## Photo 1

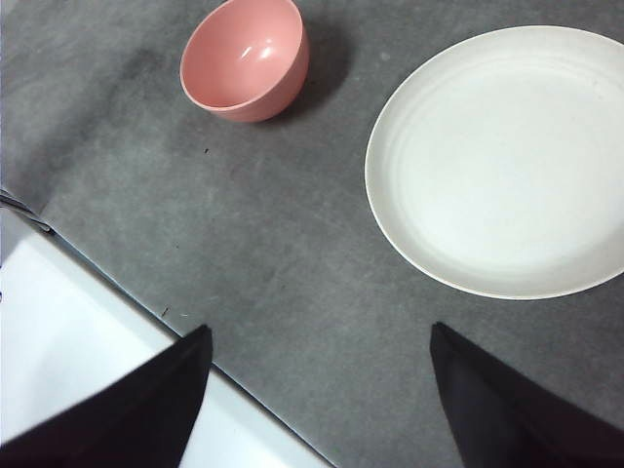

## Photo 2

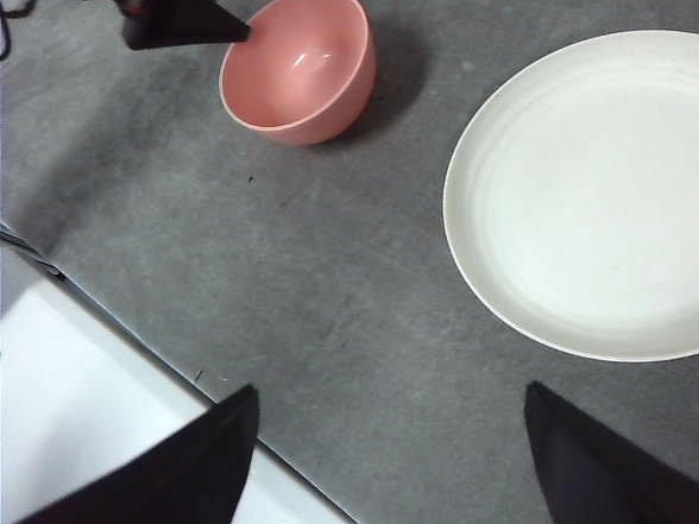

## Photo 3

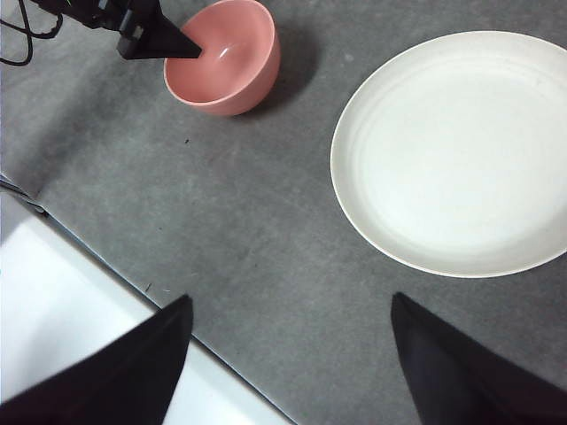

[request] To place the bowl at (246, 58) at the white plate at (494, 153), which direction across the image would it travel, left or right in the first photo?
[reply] Right.
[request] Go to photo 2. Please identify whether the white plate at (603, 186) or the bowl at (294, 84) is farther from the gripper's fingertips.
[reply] The bowl.
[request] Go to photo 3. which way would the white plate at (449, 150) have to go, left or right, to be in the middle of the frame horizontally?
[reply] Left.
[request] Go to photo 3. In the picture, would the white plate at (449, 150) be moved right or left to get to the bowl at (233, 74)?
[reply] Left.
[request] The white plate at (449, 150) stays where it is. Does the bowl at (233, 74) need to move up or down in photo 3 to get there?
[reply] Down.
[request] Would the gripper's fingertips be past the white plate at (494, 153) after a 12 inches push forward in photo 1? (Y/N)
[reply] Y.
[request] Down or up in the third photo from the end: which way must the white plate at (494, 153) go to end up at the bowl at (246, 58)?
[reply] Up.
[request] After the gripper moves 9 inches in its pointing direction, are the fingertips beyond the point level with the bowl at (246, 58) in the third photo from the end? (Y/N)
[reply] N.
